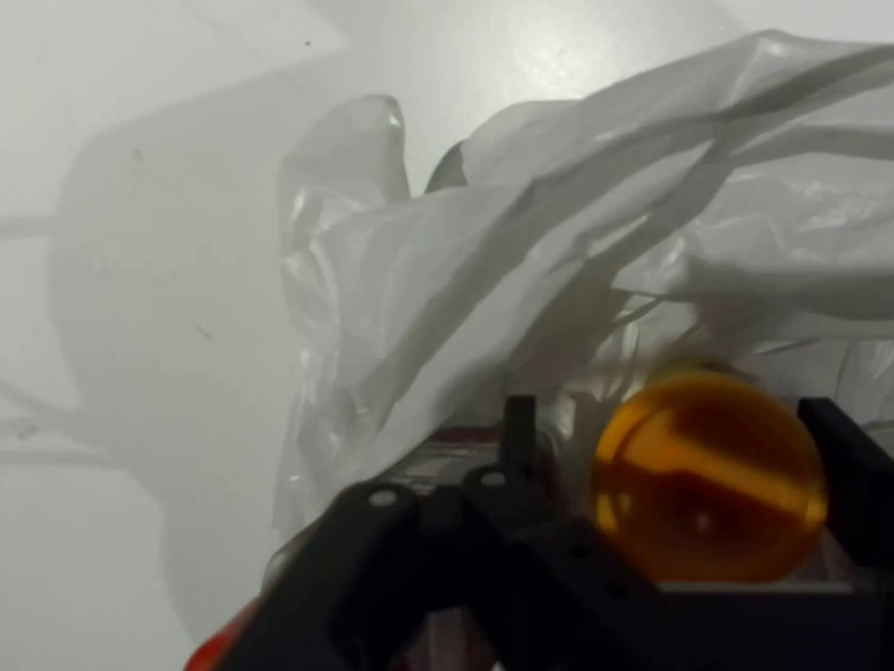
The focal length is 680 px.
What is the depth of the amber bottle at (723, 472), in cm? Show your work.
True size: about 4.9 cm
Edge pixels: (591, 470), (823, 475)
Size in the image = sqrt((823 - 591)^2 + (475 - 470)^2) = 232 px
Depth = focal length * true size / size in the image = 680 * 4.9 / 232 = 14.4 cm
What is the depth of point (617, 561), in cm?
9.3
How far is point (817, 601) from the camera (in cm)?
9.4
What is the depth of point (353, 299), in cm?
14.8
